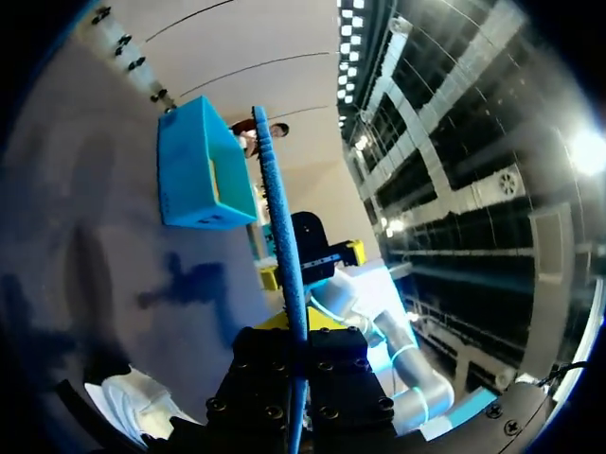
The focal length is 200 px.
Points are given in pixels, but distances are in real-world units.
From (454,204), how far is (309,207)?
3.475 meters

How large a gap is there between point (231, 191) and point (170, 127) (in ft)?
1.244

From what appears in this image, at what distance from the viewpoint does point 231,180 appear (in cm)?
72.6

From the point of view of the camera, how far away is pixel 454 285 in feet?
12.729

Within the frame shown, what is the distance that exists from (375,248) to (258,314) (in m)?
1.875

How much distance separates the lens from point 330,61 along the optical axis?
146.8 centimetres

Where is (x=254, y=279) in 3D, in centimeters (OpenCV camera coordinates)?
(-22.5, 22.7, 91.9)

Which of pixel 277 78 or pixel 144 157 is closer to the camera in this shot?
pixel 144 157

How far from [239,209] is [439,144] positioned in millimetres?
4574

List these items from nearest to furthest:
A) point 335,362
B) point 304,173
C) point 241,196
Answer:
point 335,362
point 241,196
point 304,173

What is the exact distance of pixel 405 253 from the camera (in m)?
5.813

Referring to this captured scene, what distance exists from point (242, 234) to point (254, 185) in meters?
1.027

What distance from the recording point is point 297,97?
1911 millimetres

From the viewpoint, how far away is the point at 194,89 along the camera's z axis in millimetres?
1392

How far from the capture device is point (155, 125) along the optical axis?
350 mm

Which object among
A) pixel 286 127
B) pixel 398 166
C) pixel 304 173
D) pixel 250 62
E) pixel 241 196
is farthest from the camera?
pixel 398 166

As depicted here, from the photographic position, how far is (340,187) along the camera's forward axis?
2608 millimetres

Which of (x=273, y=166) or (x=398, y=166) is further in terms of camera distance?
(x=398, y=166)

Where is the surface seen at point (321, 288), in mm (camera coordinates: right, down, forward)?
(45, 130, 440)

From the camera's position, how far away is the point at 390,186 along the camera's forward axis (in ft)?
18.523

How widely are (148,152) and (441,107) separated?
4639mm

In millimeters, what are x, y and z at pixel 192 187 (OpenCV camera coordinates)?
(-219, -89, 354)

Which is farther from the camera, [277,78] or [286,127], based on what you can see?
[286,127]
